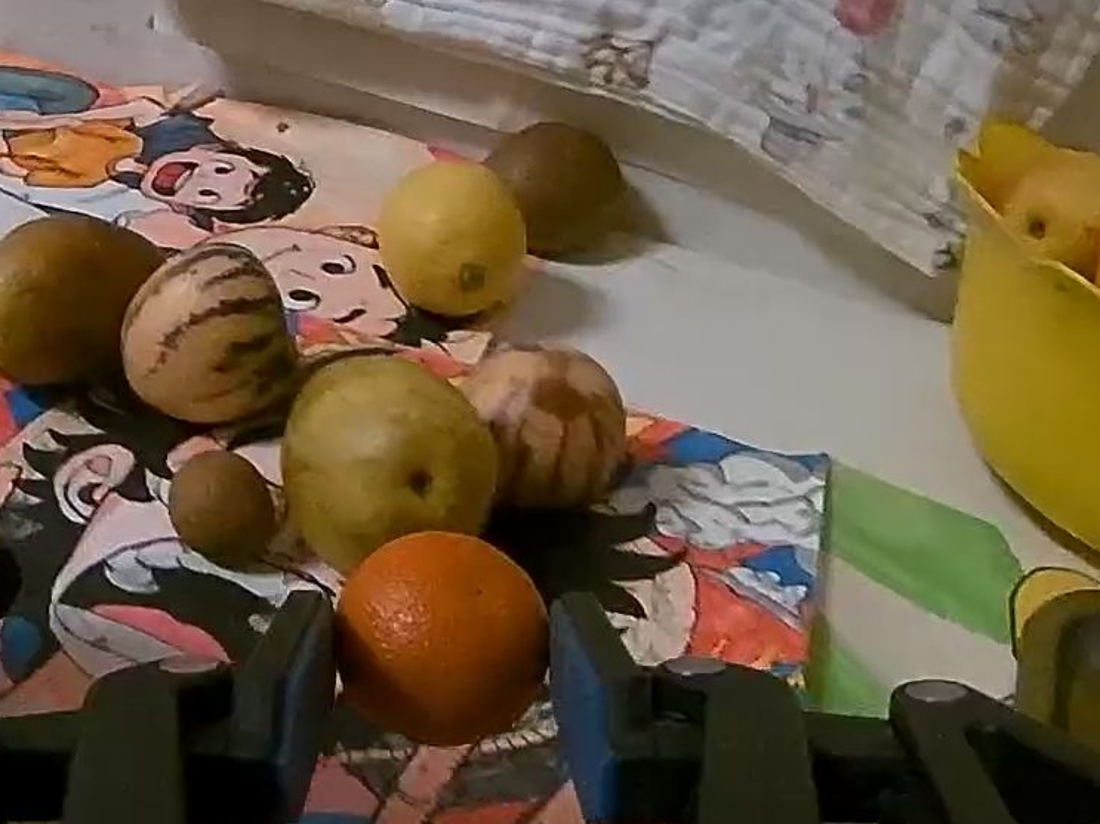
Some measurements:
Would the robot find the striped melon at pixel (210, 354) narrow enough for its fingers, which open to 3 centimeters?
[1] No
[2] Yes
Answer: [1]
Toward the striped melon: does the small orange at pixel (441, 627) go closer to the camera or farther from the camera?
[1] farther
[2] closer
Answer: [1]
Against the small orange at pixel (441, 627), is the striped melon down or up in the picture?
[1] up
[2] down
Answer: [1]
